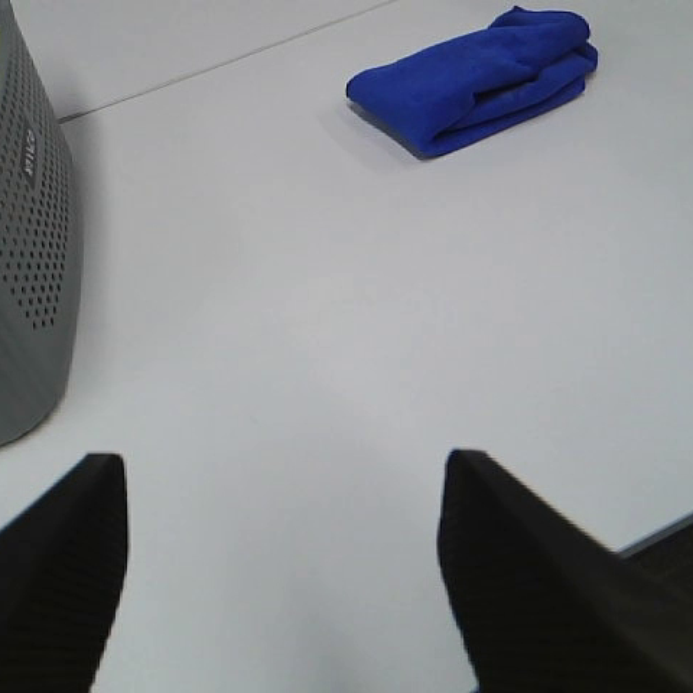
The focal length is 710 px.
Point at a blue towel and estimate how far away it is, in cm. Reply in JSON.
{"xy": [462, 90], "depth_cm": 54.8}
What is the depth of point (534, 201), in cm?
51.9
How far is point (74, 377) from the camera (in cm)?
47.9
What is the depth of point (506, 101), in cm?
56.4
